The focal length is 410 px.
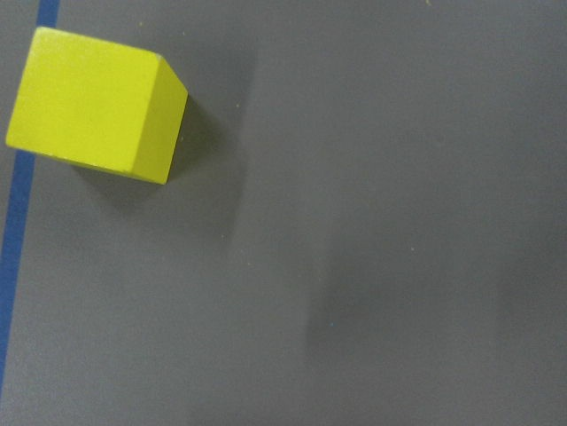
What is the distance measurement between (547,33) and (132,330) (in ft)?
0.86

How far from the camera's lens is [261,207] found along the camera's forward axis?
8.23 inches

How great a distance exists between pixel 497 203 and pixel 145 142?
173 millimetres

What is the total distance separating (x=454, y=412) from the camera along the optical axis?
20.7cm

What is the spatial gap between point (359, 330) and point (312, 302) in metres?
0.03

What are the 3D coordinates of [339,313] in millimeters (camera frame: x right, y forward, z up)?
(28, 208, -50)

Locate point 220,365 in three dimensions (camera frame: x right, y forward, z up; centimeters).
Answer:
(-3.2, 20.7, -7.6)

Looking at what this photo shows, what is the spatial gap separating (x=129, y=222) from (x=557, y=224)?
0.718 feet

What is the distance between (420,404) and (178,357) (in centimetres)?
12.4

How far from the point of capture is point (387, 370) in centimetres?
20.8

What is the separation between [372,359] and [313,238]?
68 mm

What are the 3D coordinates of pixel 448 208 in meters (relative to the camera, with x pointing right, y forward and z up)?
(0.084, 0.210, 0.003)

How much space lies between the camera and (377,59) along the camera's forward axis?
0.21 metres

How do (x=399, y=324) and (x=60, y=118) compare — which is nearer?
(x=60, y=118)

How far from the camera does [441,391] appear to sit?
8.18 inches

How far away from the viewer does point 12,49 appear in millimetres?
211

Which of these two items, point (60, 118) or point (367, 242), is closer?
point (60, 118)

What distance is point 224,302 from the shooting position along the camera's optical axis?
0.21 m

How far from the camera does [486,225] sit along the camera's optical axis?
0.21 metres

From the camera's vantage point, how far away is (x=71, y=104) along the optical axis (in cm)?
15.9
